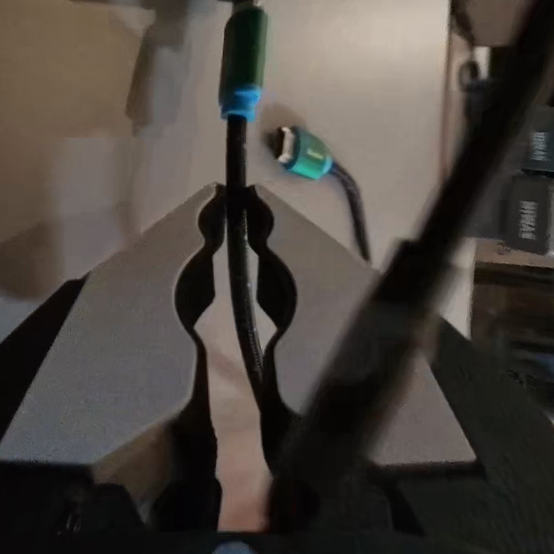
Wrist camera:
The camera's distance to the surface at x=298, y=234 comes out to 11 centimetres.
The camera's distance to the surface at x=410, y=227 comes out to 39 centimetres.
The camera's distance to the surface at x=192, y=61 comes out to 16 centimetres.
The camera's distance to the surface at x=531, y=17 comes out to 6 centimetres.
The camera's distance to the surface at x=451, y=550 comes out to 6 centimetres.
